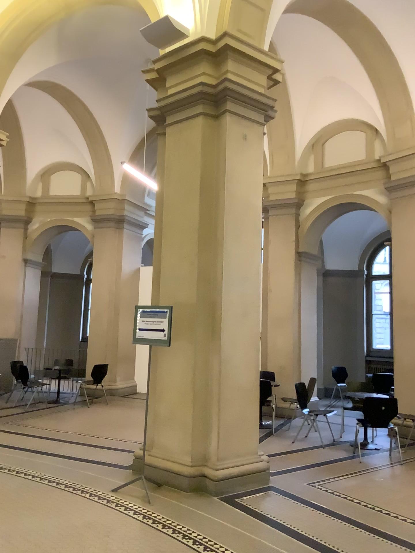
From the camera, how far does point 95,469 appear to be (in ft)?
16.1

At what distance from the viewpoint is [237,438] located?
190 inches

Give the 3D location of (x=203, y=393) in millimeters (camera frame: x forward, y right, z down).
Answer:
(4742, -54, 1217)

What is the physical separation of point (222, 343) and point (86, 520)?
2.02 m

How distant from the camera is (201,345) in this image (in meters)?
4.82

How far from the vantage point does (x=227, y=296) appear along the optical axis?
16.0 ft

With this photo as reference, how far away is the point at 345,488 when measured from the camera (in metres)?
4.63

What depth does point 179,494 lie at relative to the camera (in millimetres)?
4324

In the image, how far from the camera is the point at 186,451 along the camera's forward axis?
4.70 m

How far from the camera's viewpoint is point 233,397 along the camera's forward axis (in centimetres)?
485

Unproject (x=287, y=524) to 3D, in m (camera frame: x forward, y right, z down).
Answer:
(3.77, 0.65, 2.05)

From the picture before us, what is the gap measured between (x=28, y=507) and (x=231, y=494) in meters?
1.80

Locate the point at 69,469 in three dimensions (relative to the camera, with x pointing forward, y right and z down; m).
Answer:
(4.88, -1.47, 2.05)

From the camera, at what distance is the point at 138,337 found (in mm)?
4676
